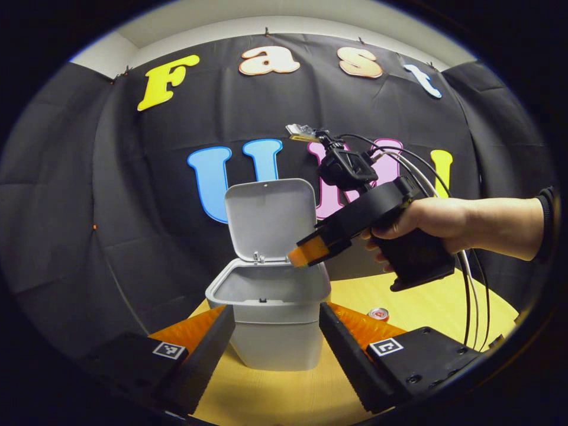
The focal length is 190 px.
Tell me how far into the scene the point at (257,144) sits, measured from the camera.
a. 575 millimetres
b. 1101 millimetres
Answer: a. 575 millimetres
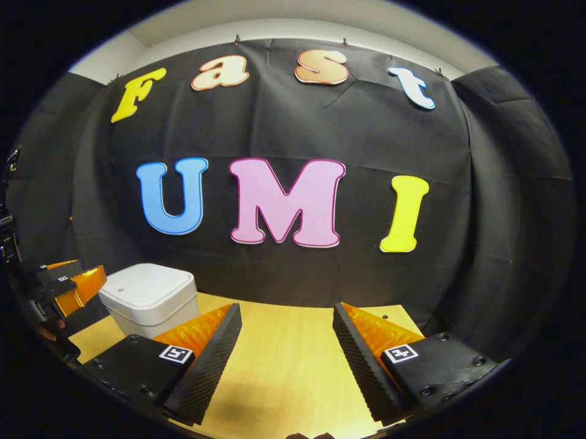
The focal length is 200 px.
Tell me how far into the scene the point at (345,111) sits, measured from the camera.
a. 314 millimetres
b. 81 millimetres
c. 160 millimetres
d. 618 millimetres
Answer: d. 618 millimetres
